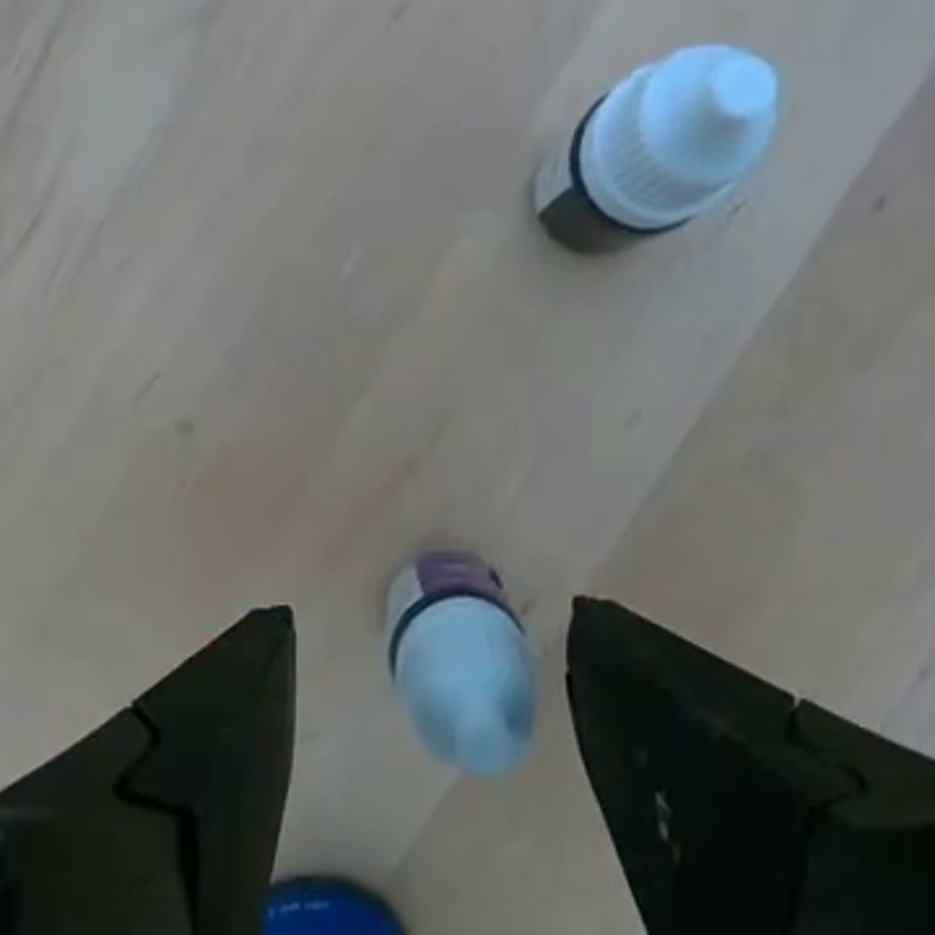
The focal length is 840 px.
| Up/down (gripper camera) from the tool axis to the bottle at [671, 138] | Up |
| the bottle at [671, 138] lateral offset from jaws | 2.3 cm right |
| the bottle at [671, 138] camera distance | 8.7 cm |
